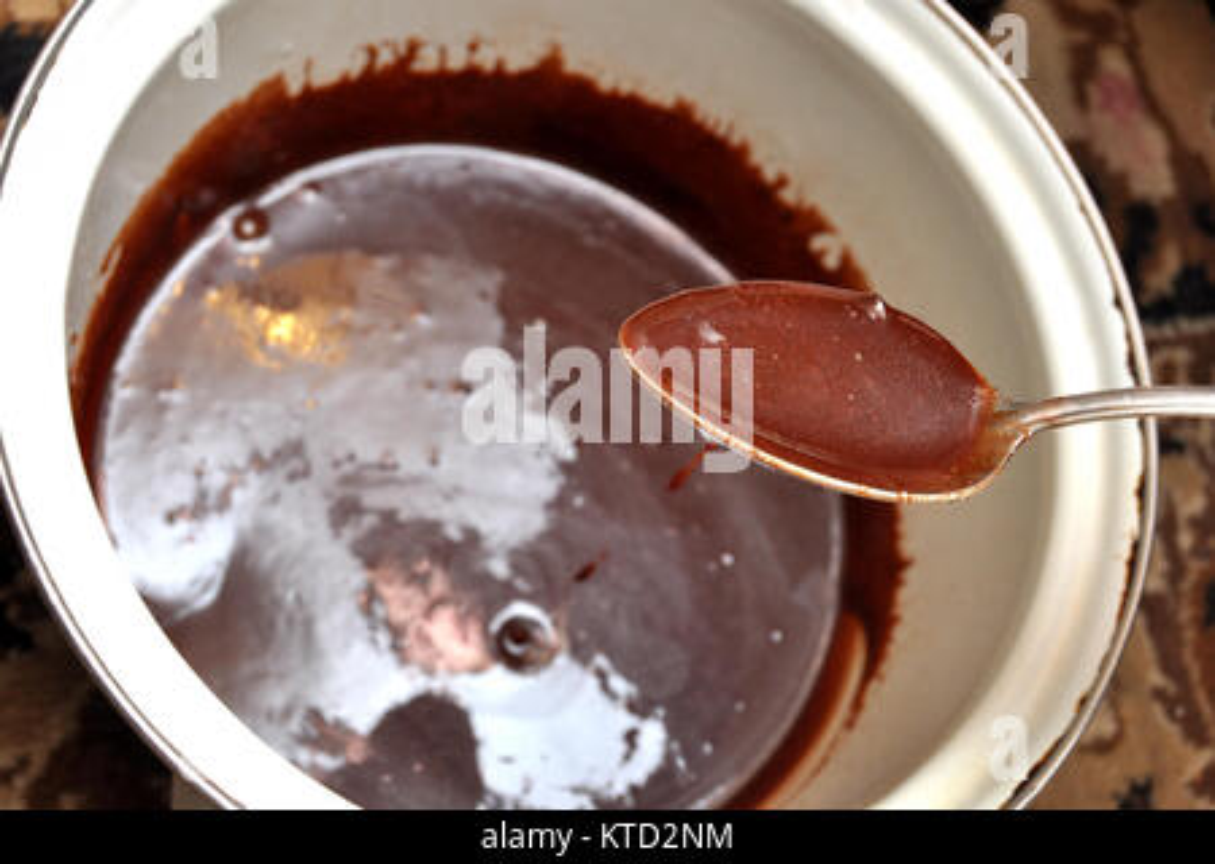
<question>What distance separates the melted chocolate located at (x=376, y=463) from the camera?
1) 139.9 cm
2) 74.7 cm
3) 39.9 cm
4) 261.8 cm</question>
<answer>3</answer>
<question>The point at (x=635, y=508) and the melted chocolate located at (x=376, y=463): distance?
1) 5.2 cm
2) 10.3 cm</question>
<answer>1</answer>
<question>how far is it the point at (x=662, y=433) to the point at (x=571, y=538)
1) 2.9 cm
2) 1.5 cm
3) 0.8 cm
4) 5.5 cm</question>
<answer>1</answer>
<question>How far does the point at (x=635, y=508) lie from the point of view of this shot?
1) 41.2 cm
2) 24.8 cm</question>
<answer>1</answer>
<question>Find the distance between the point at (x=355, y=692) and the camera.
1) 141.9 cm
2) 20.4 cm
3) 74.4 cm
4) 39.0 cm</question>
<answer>4</answer>
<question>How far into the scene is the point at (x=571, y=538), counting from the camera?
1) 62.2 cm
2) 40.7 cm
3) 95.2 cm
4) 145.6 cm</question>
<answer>2</answer>
